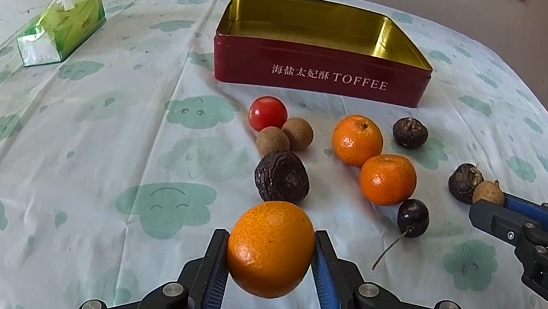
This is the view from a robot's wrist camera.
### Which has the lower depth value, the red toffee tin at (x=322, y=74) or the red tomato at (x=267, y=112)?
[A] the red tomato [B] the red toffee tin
[A] the red tomato

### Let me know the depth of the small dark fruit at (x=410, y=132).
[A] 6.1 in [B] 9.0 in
[B] 9.0 in

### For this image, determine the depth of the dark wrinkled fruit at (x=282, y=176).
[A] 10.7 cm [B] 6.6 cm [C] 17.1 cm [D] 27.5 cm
[C] 17.1 cm

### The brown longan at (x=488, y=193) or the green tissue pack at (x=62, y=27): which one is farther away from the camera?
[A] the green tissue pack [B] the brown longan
[A] the green tissue pack

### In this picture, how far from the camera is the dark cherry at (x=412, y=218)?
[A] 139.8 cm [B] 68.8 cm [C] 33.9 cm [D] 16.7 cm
[D] 16.7 cm

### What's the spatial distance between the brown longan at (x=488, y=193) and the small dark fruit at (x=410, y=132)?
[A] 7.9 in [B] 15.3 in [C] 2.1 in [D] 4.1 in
[D] 4.1 in

